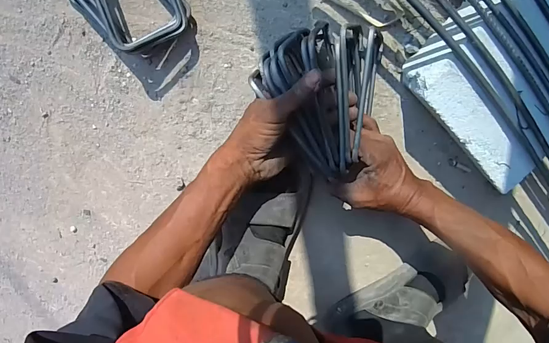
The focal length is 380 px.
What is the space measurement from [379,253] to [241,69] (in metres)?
0.321

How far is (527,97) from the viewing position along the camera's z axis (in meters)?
0.353

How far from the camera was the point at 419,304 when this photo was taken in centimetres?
47.7

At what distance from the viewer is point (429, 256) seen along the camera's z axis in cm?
50.8

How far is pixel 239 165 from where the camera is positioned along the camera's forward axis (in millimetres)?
350

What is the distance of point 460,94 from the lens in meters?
0.357

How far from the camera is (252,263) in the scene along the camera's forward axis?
16.70 inches

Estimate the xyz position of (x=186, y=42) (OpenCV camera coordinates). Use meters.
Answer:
(-0.097, -0.145, 0.402)

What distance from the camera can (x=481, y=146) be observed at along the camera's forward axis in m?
0.387

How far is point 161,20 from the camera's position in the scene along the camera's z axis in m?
0.388

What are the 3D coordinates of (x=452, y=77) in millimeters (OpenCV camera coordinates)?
(180, -100, 349)

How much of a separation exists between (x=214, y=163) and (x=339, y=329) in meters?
0.370

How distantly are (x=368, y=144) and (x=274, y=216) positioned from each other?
13.3 cm

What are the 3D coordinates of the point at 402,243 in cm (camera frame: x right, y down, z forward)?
(18.4, 10.2, 52.0)

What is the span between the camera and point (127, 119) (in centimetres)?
43.5
